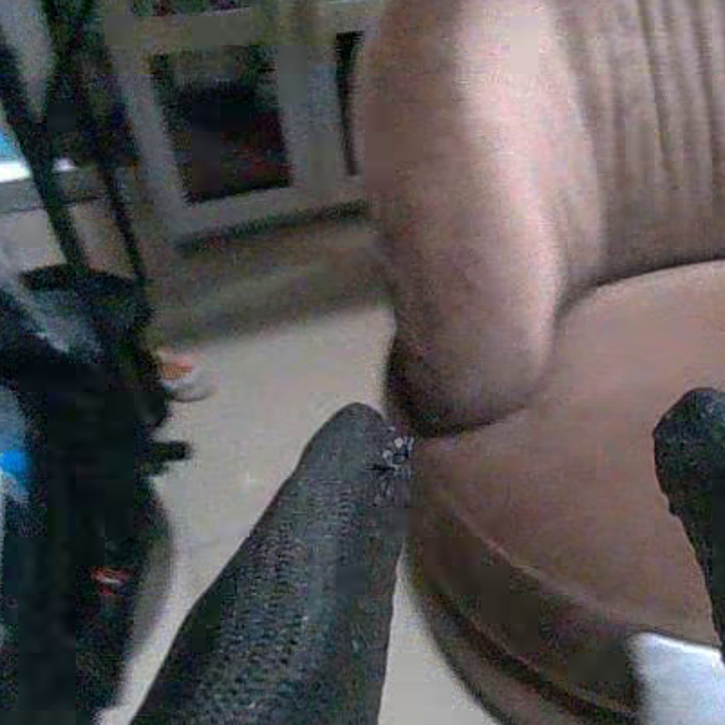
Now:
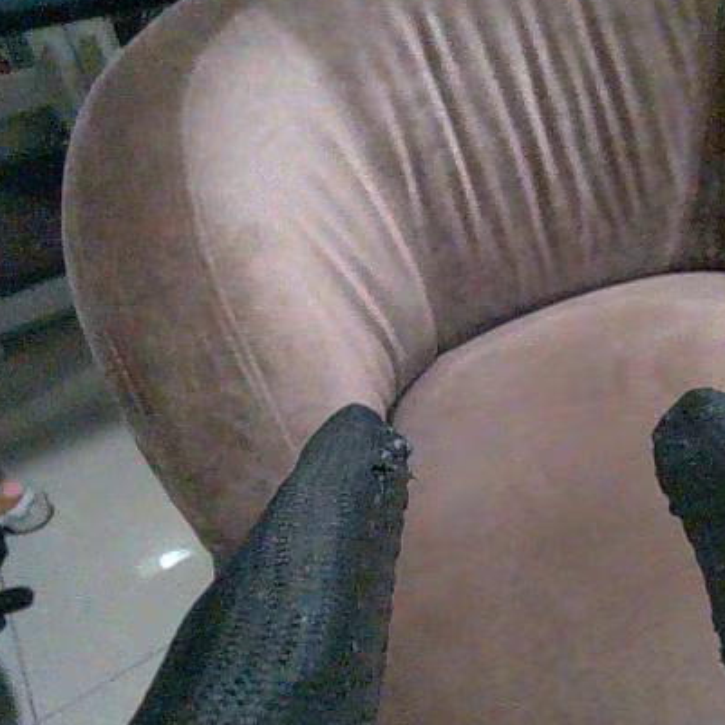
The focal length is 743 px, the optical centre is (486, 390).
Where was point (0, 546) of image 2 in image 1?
[165, 408]
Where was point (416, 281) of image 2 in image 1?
[596, 213]
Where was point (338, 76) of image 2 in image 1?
[569, 27]
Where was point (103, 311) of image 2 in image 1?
[387, 169]
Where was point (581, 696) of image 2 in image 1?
hidden
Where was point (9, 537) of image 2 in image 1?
[174, 403]
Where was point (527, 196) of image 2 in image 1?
[702, 158]
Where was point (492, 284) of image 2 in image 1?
[657, 232]
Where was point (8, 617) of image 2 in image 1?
[168, 464]
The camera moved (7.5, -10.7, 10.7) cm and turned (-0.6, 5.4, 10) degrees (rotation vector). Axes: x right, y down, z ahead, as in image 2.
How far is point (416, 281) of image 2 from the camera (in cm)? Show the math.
Match in image 1: (596, 213)
Lens distortion: small
Corrected for the turn = (596, 213) rotated by (0.6, -5.4, -10) degrees = (493, 196)
Disparity in y = 196 - 281 = -85 px
Pixels from centre = 196 - 390 = -194 px
Depth = (focal length * move down - pixels from centre * move ahead) / disparity = (743 * (-10.7) - (-194) * 10.7) / (-85) = (-7950.1 - (-2075.8)) / (-85) = -5874.3 / (-85) = 69.1 cm
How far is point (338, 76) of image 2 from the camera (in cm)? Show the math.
Match in image 1: (569, 27)
Lens distortion: small
Corrected for the turn = (569, 27) rotated by (0.6, -5.4, -10) degrees = (434, 15)
Disparity in x = 434 - 338 = 96 px
Pixels from centre = 434 - 486 = -52 px
Depth = (focal length * move right - pixels from centre * move ahead) / disparity = (743 * 7.5 - (-52) * 10.7) / 96 = (5572.5 - (-556.4)) / 96 = 6128.9 / 96 = 63.8 cm
